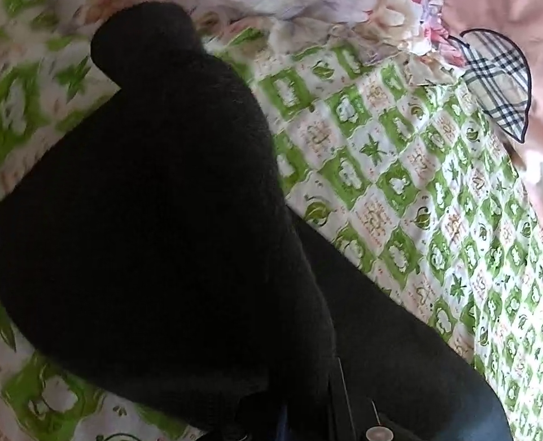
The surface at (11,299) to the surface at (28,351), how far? About 0.9 in, straight-line.
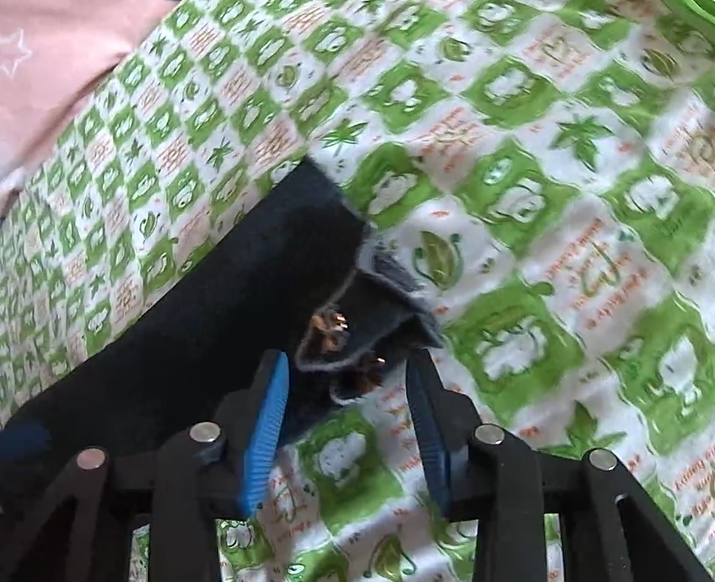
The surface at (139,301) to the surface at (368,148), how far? About 7.8 in, straight-line.
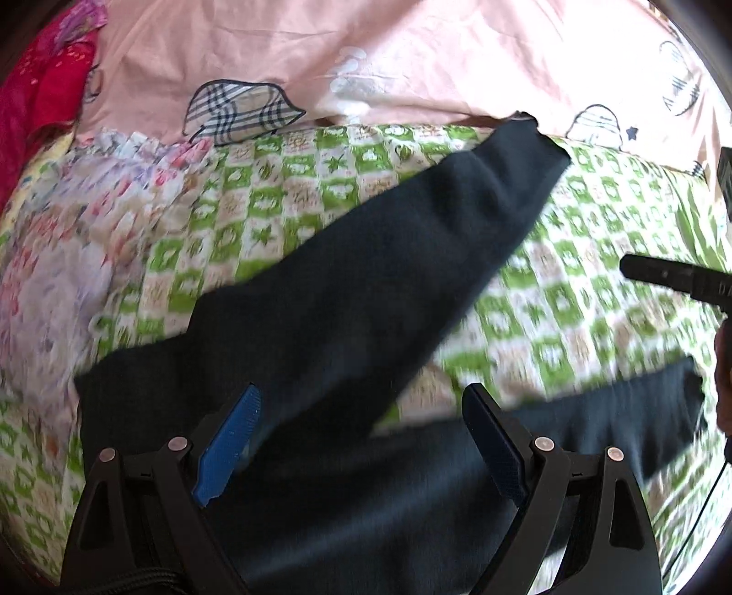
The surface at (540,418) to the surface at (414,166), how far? About 10.6 in, straight-line.
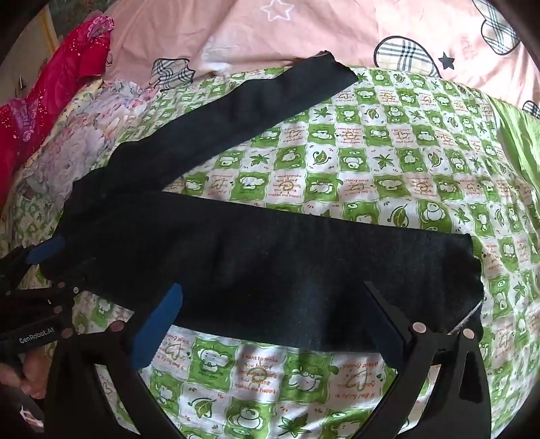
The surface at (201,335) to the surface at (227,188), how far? About 6.5 in, straight-line.
